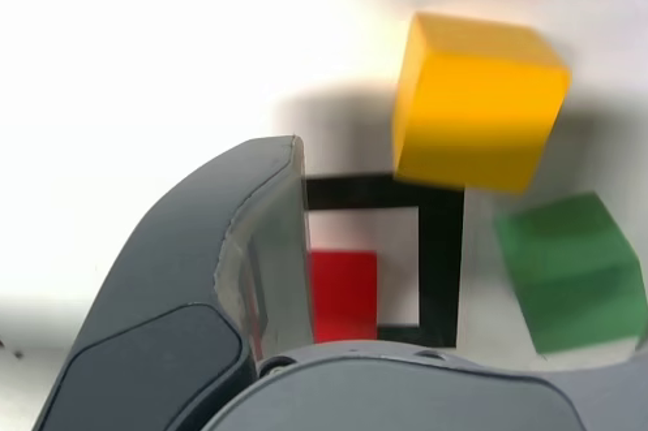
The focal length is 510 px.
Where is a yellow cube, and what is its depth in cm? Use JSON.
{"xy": [481, 89], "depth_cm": 13.6}
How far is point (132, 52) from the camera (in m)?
0.187
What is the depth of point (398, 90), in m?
0.179
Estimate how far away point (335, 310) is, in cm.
21.0
